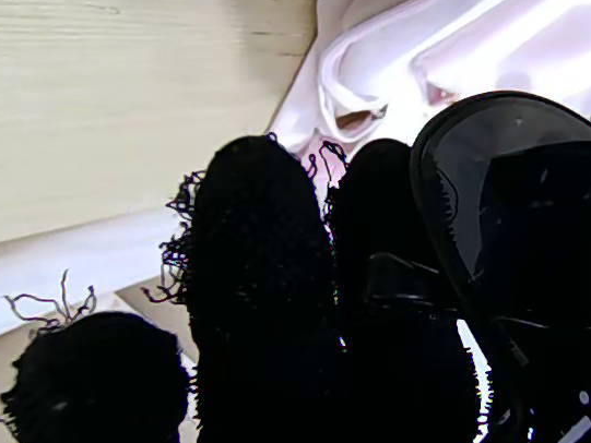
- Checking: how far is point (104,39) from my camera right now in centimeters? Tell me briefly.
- 31.0 centimeters, roughly.
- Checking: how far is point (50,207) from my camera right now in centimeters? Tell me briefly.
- 46.1 centimeters, roughly.
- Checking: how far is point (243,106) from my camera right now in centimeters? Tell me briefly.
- 44.0 centimeters, roughly.
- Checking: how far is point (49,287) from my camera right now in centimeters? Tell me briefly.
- 51.1 centimeters, roughly.
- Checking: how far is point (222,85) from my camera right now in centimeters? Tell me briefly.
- 40.1 centimeters, roughly.
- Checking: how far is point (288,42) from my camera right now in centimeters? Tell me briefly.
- 38.2 centimeters, roughly.
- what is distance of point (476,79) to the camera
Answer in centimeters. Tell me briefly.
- It's roughly 44.5 centimeters from the lens.
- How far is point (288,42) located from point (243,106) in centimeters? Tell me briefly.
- About 7.2 centimeters, straight-line.
